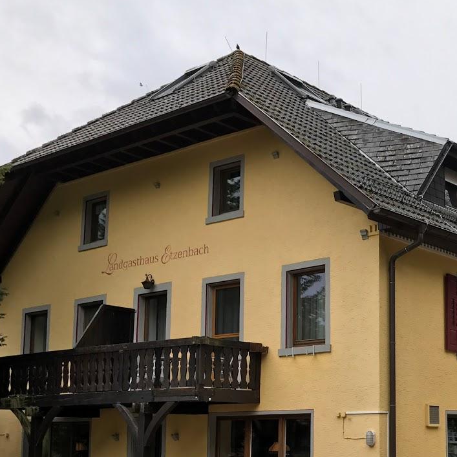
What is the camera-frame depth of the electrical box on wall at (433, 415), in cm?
1362.5
